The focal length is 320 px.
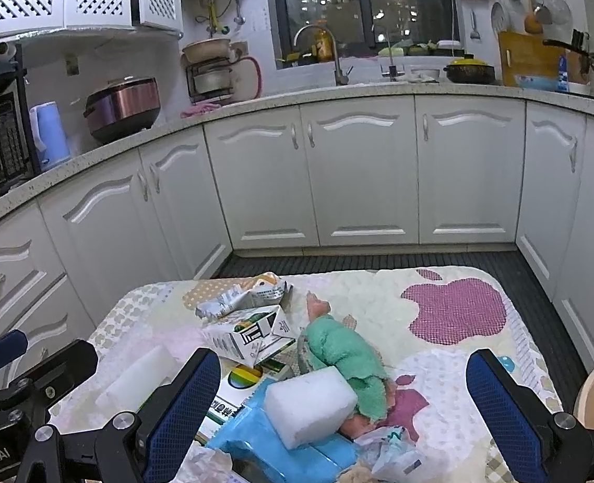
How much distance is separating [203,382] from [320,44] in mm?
1865

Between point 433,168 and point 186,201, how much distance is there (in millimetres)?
1013

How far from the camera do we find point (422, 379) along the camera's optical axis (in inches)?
10.26

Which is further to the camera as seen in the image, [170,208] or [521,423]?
[170,208]

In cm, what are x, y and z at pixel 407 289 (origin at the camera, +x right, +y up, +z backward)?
(13.8, -5.9, -38.6)

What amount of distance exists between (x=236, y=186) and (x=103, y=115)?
27.48 inches

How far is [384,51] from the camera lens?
150.3cm

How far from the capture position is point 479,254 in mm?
1283

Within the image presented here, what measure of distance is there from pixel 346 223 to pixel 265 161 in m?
0.45

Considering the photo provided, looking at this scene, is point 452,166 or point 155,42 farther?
point 155,42

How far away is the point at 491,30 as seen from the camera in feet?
3.98

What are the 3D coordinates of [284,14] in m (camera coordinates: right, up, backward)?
(-0.124, 1.381, -1.613)

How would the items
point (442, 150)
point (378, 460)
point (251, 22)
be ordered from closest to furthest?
point (378, 460)
point (442, 150)
point (251, 22)

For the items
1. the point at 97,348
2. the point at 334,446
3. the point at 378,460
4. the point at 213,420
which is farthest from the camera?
the point at 97,348

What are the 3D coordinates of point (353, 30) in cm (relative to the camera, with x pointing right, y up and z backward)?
(28.4, 124.5, -157.8)

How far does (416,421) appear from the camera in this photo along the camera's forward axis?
22.3 cm

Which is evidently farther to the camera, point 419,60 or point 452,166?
point 419,60

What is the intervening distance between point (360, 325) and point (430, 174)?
106.1 cm

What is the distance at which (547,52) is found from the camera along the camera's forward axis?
95.6 cm

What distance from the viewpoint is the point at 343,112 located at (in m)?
1.20

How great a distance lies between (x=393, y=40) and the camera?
1.54 metres

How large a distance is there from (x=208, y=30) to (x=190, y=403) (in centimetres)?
210.6

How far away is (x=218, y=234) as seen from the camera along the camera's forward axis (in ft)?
5.02
